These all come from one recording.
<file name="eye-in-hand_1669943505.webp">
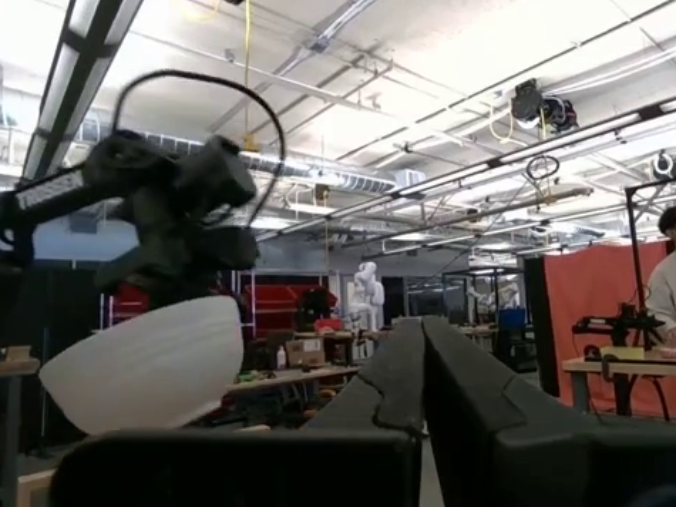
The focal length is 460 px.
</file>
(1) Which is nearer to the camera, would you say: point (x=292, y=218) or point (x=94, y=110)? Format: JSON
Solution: {"result": "point (x=94, y=110)"}
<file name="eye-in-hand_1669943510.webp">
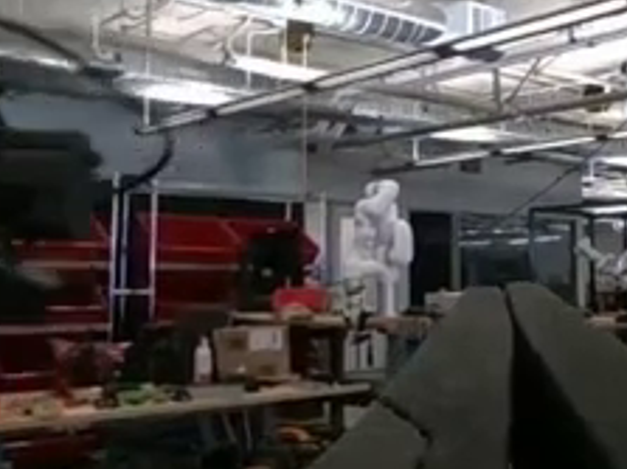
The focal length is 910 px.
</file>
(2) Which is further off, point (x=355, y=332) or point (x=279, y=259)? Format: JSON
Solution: {"result": "point (x=279, y=259)"}
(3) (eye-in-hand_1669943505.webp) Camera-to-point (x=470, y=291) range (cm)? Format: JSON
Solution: {"result_cm": 541}
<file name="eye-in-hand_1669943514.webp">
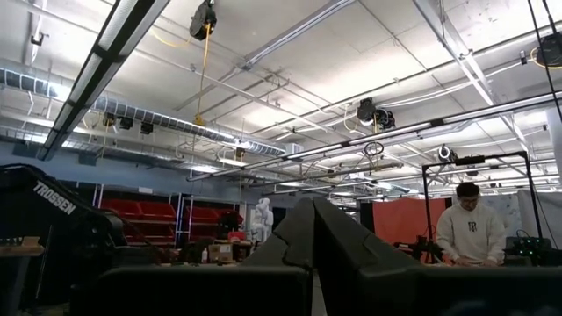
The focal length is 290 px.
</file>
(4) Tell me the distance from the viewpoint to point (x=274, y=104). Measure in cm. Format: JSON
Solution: {"result_cm": 386}
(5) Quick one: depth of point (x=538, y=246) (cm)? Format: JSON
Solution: {"result_cm": 194}
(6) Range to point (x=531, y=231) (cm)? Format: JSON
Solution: {"result_cm": 321}
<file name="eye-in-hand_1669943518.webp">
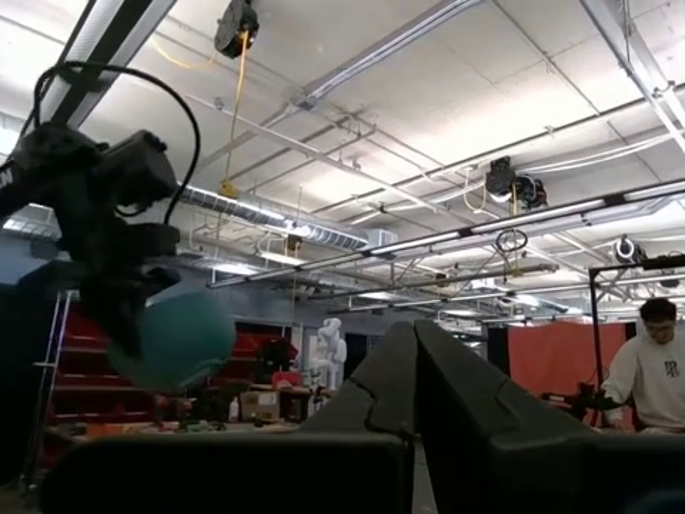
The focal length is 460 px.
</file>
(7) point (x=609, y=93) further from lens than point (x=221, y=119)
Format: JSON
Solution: {"result": false}
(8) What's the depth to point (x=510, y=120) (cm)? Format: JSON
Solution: {"result_cm": 319}
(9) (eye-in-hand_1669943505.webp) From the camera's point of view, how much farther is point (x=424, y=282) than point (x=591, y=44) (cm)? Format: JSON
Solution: {"result_cm": 235}
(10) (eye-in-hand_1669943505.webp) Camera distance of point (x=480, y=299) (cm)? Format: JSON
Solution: {"result_cm": 543}
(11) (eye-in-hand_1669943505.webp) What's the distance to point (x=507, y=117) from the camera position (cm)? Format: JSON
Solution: {"result_cm": 395}
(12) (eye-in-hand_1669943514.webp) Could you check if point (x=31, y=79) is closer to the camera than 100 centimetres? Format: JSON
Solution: {"result": false}
